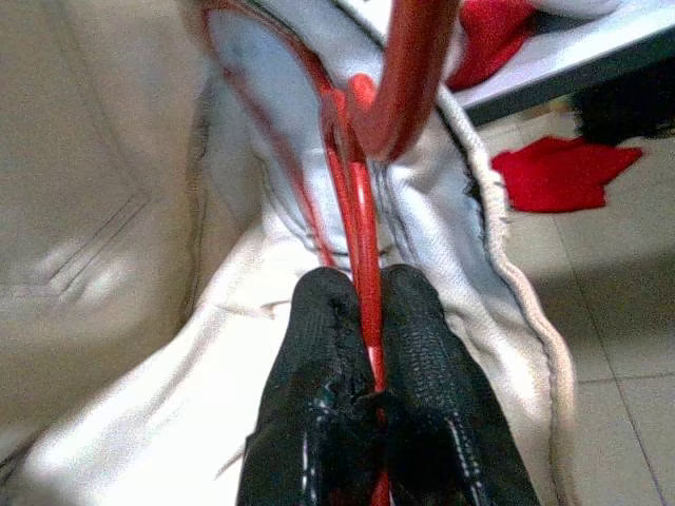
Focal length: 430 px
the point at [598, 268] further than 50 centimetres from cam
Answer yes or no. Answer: Yes.
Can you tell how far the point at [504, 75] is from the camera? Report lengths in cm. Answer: Approximately 26 centimetres.
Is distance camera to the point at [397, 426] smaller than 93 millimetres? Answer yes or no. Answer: Yes.
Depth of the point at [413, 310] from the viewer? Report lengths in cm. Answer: Approximately 7 centimetres.
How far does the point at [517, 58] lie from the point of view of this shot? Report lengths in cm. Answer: Approximately 27 centimetres.
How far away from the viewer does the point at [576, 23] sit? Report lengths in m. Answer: Approximately 0.27 metres.
